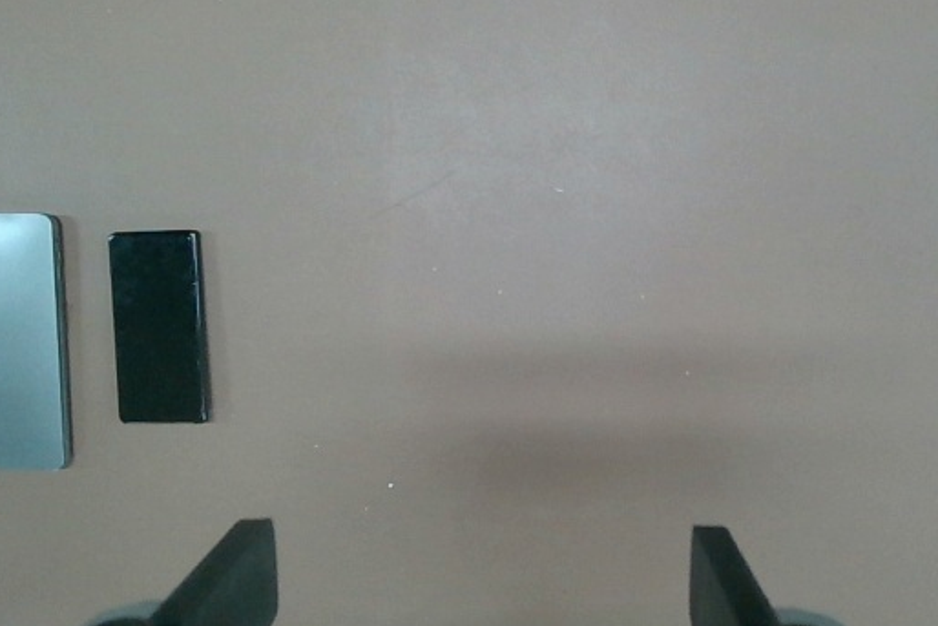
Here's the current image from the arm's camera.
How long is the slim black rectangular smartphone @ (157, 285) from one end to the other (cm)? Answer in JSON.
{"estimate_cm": 15}
